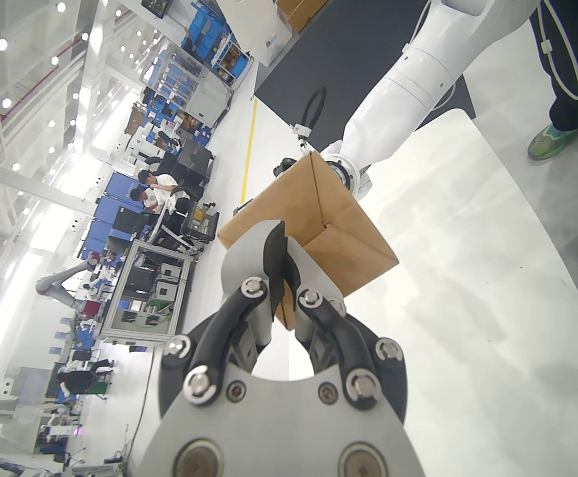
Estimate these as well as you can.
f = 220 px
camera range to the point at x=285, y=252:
4.9 in
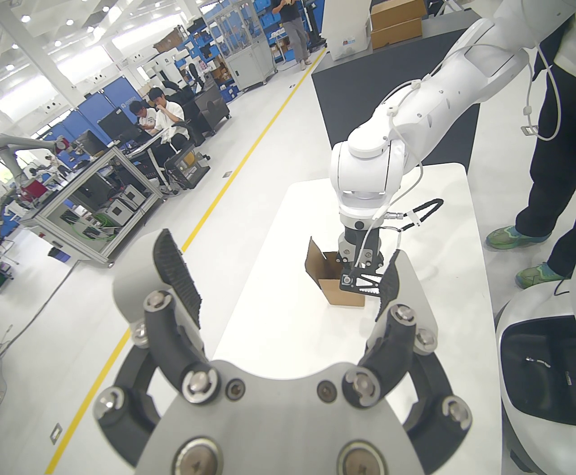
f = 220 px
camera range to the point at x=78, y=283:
109.3 in
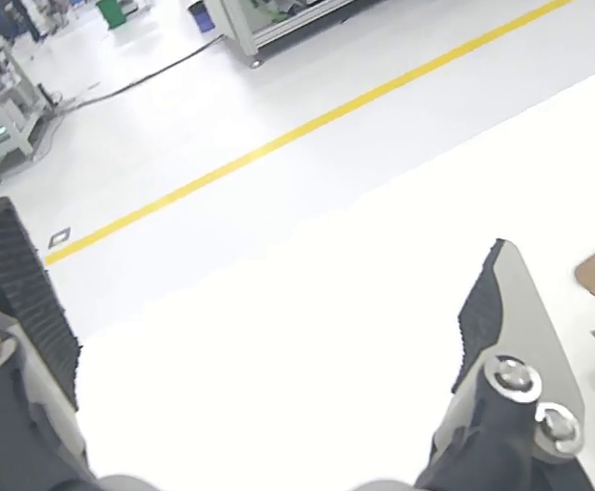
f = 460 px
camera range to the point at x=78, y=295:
73.2 in
